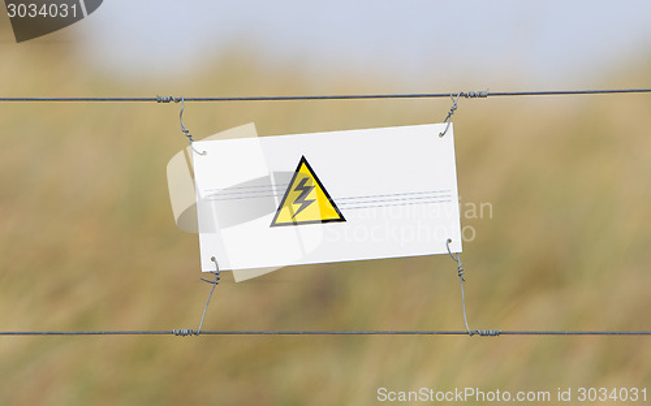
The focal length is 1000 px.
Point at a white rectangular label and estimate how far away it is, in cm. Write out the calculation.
Pixel: (327, 197)
Edge pixels: (199, 207), (455, 186)
Size in pixels = √((455 - 199)² + (207 - 186)²) = 257 px
True size ≈ 19.8 cm
Depth = focal length × true size / size in pixels = 1000 × 19.8 / 257 = 77.0 cm
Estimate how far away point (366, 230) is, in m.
0.773
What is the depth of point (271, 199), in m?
0.772
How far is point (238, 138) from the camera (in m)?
0.779
